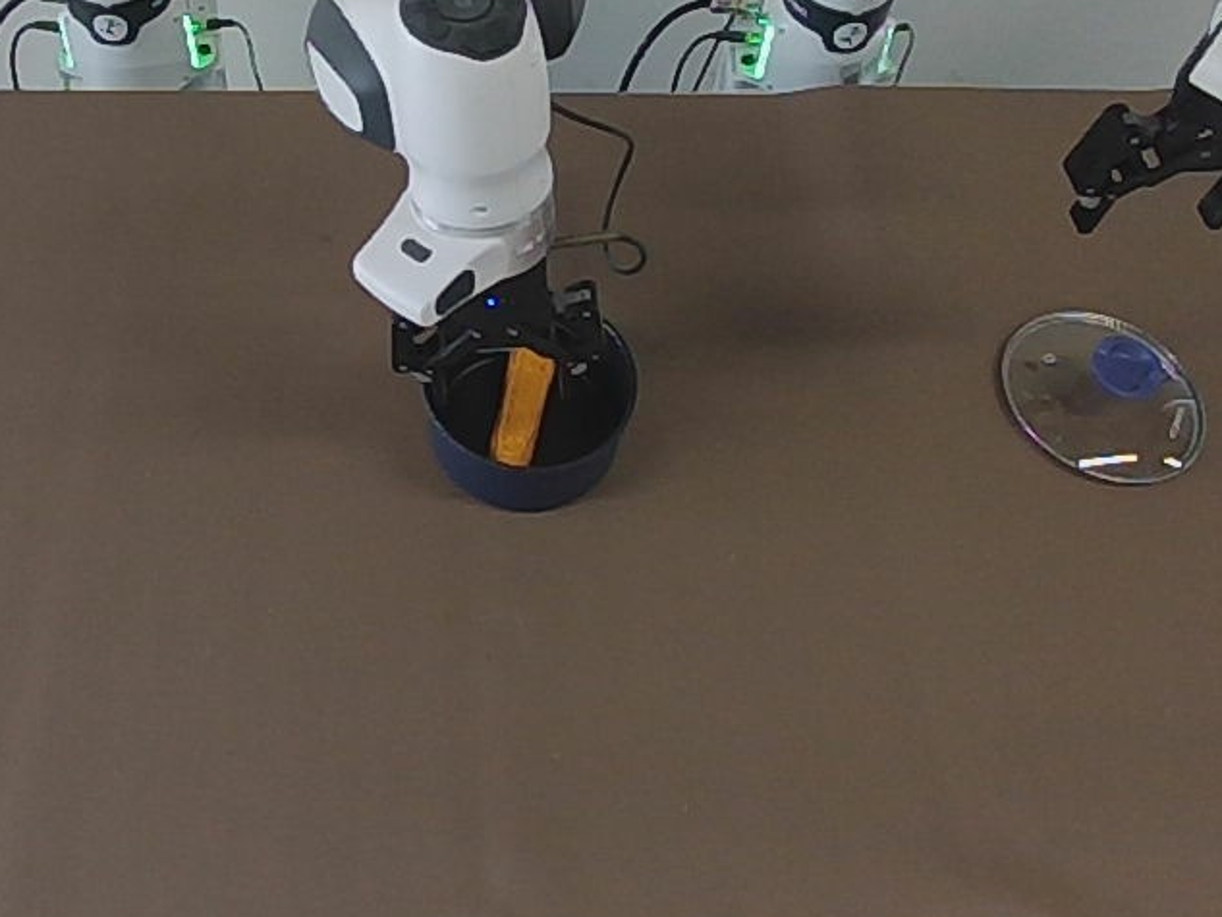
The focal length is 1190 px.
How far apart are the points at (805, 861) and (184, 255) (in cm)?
71.8
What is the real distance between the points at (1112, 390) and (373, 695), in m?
0.665
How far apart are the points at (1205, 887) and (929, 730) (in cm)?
19.4
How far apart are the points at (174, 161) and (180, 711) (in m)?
0.550
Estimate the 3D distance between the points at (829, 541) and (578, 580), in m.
0.206
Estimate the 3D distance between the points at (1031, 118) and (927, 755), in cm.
68.0
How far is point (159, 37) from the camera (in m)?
1.334
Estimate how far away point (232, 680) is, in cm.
87.6
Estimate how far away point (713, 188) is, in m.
1.172
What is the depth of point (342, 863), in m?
0.803
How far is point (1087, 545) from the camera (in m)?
0.948
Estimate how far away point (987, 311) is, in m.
1.076
